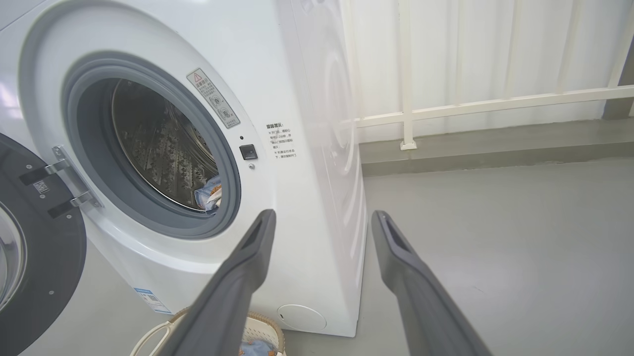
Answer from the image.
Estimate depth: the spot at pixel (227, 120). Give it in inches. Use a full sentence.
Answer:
The distance from the camera to the spot at pixel (227, 120) is 12.4 in.
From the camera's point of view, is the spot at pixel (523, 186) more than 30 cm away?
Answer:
Yes
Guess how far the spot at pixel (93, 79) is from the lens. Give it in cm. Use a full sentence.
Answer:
From where the picture was taken, the spot at pixel (93, 79) is about 33.5 cm away.
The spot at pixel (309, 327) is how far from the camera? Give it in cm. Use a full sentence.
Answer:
Looking through the camera, the spot at pixel (309, 327) is about 51.0 cm away.
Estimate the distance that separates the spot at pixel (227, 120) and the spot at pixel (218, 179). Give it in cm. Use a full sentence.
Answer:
A straight line from the spot at pixel (227, 120) to the spot at pixel (218, 179) would be 26.0 cm long.
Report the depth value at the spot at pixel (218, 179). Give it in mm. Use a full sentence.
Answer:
From the viewpoint of this photo, the spot at pixel (218, 179) is 542 mm away.
